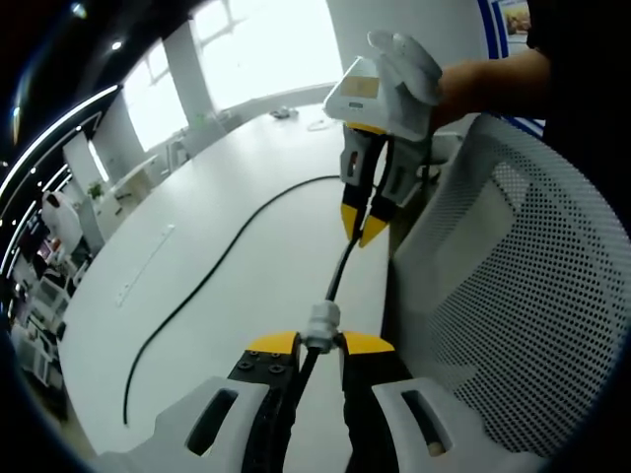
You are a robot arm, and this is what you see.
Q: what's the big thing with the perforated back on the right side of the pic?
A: a mesh chair
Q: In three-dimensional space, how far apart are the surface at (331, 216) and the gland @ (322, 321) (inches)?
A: 12 in
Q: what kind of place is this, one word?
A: office
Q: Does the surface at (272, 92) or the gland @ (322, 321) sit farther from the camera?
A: The surface at (272, 92)
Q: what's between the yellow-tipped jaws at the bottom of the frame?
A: a white fitting on a black cable
